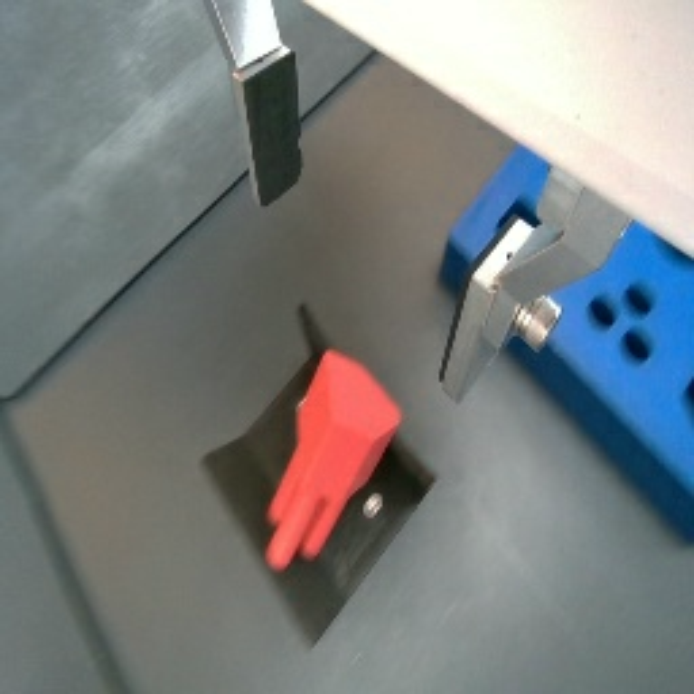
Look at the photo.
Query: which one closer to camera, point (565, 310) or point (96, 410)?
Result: point (565, 310)
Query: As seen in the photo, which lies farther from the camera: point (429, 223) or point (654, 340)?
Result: point (429, 223)
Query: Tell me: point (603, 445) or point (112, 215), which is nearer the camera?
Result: point (603, 445)
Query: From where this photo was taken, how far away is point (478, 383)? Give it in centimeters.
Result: approx. 33.3 centimeters
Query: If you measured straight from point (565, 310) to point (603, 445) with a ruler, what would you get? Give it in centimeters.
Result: approx. 8.1 centimeters
